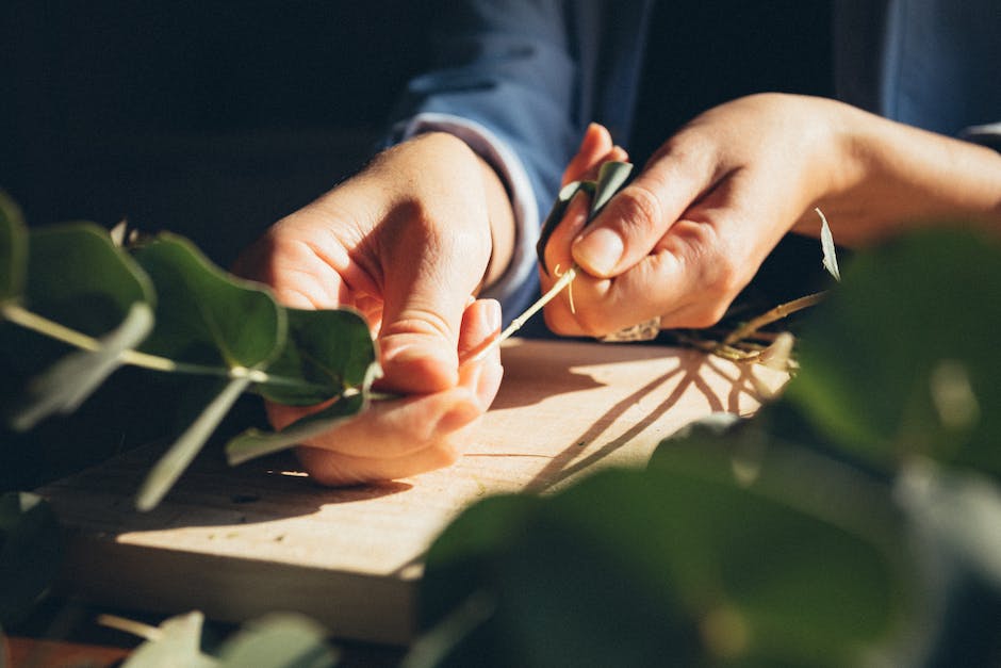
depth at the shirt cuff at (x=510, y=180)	0.48 m.
